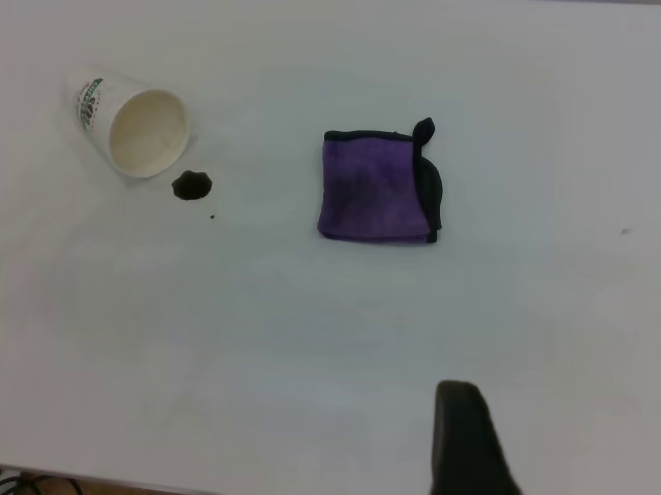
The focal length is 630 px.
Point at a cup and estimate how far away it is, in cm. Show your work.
Pixel: (136, 123)
Edge pixels: (73, 108), (185, 146)
Apparent size = sqrt((185 - 73)^2 + (146 - 108)^2) = 118 px
Actual size: about 11.4 cm
Depth = focal length * actual size / apparent size = 630 * 11.4 / 118 = 60.9 cm
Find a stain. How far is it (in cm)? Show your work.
Pixel: (191, 186)
Edge pixels: (179, 199), (205, 173)
Apparent size = sqrt((205 - 179)^2 + (199 - 173)^2) = 37 px
Actual size: about 3.6 cm
Depth = focal length * actual size / apparent size = 630 * 3.6 / 37 = 61.3 cm
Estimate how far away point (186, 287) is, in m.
0.552
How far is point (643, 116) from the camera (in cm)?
60.7
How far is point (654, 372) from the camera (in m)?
0.481
